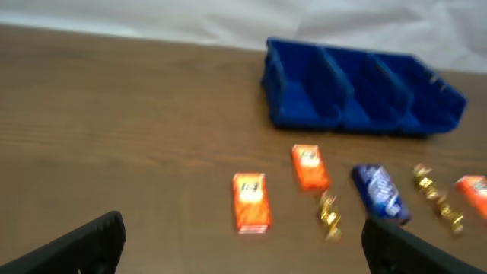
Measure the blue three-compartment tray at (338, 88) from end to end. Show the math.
Actual size ≈ 32.1 cm
Edges: (262, 80), (465, 105)
Size in the image = √((465 − 262)² + (105 − 80)²) = 205 px
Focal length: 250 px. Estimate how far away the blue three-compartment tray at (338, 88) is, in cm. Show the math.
Depth = focal length × actual size / size in the image = 250 × 32.1 / 205 = 39.1 cm
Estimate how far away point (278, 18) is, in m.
0.532
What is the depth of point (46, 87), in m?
0.387
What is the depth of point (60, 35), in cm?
50.8
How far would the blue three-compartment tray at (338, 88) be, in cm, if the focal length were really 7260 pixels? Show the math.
Depth = focal length × actual size / size in the image = 7260 × 32.1 / 205 = 1136.8 cm
